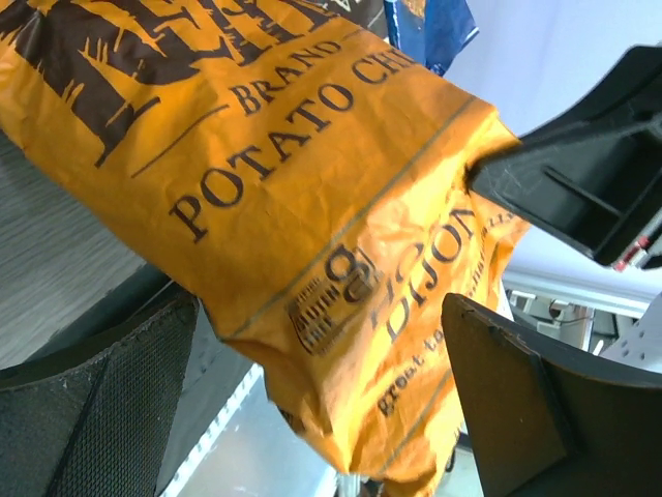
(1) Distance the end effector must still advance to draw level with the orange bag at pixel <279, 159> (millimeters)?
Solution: Still 22 millimeters.
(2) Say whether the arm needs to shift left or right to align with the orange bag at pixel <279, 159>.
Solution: It's left for the orange bag at pixel <279, 159>.
